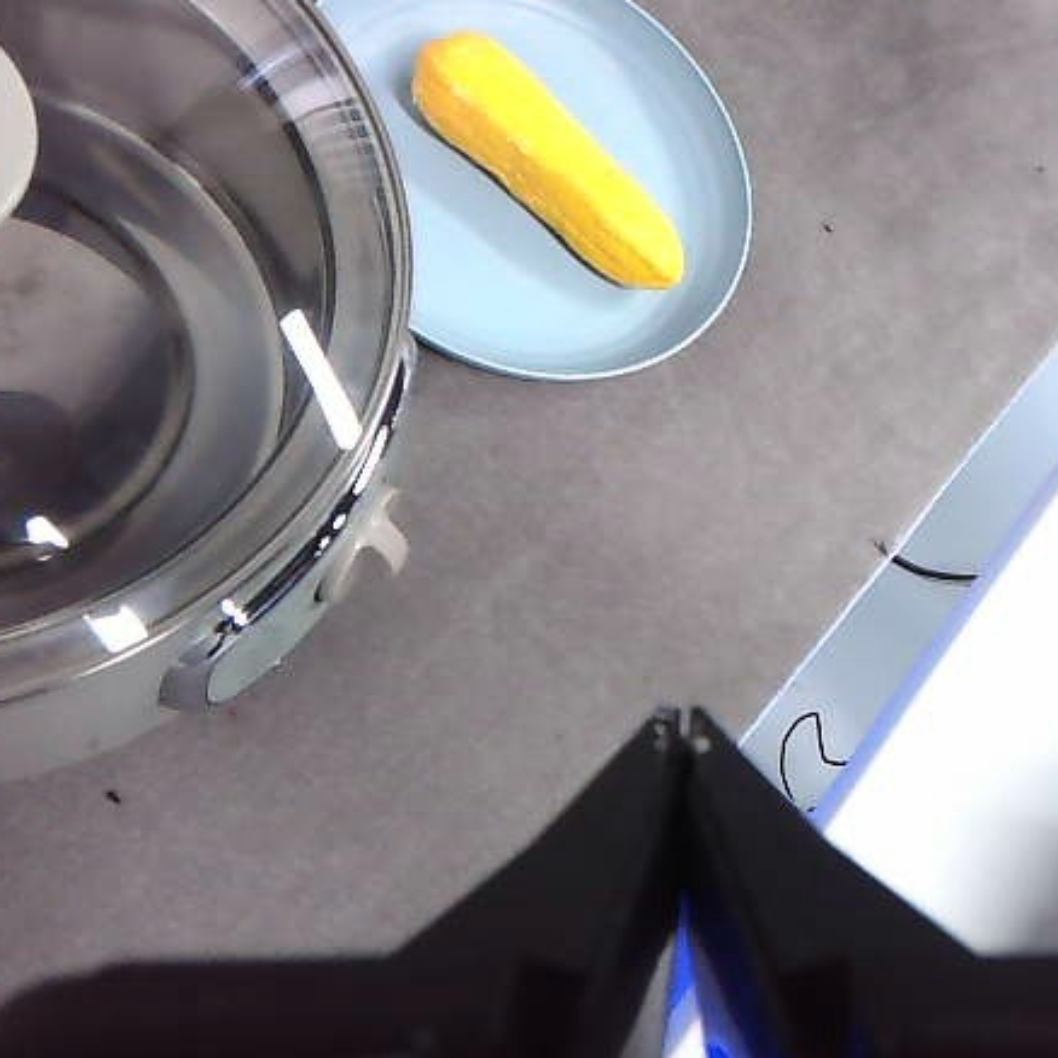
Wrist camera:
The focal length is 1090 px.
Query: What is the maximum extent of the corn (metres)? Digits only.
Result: 0.135
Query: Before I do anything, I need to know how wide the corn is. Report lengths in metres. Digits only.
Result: 0.040
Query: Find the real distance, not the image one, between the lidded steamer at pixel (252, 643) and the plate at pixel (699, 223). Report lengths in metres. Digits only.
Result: 0.289
